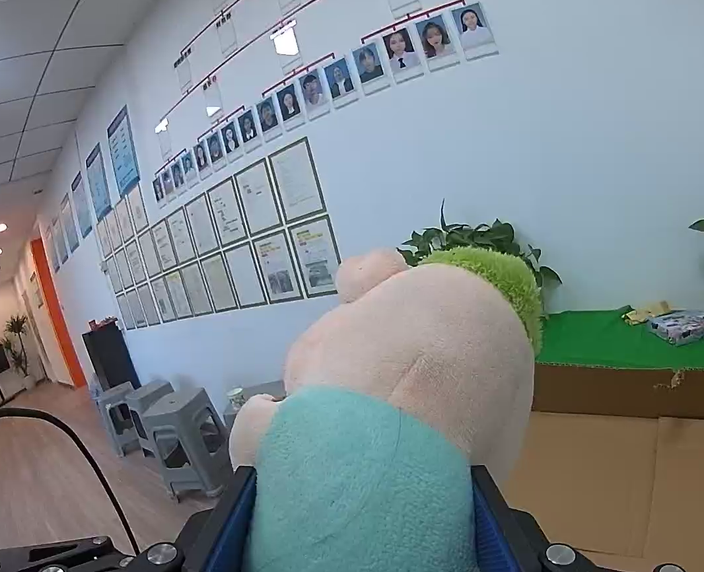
Input: Need depth of the spot at pixel [304, 157] from the camera. Use m.
Output: Approximately 1.74 m.
Input: Need depth of the spot at pixel [212, 126] from the camera. Use m.
Output: Approximately 2.06 m.
Input: Need depth of the open cardboard box @ [691, 478] from the camera. Use m.
Output: Approximately 0.32 m.
Input: Need depth of the spot at pixel [230, 262] from the camera. Use m.
Output: Approximately 2.25 m.
